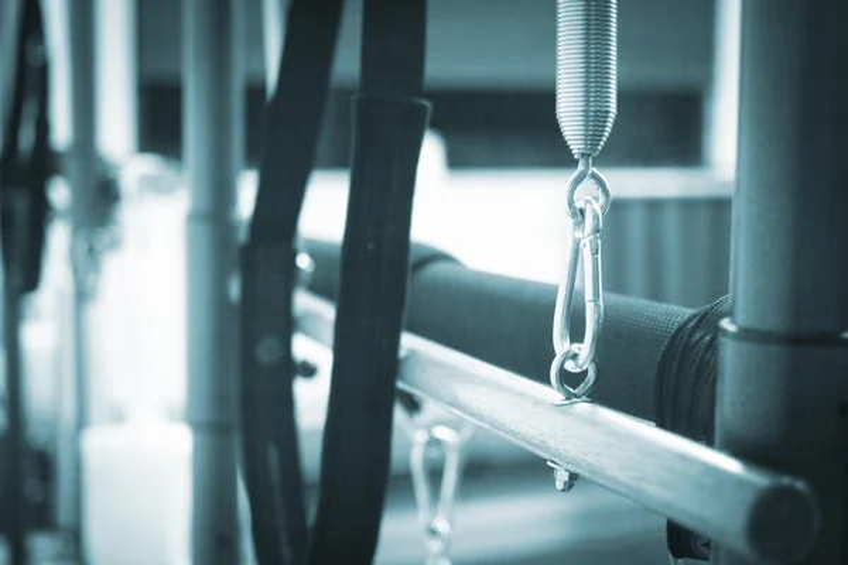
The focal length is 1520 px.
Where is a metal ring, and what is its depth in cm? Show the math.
Location: (595, 181)
Opposite edges: (580, 216), (590, 161)
Apparent size = √((590 - 580)² + (216 - 161)²) = 56 px
Actual size ≈ 2.3 cm
Depth = focal length · actual size / apparent size = 1520 · 2.3 / 56 = 62.4 cm
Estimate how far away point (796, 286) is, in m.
0.536
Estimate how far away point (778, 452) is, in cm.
54.4
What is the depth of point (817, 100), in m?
0.526
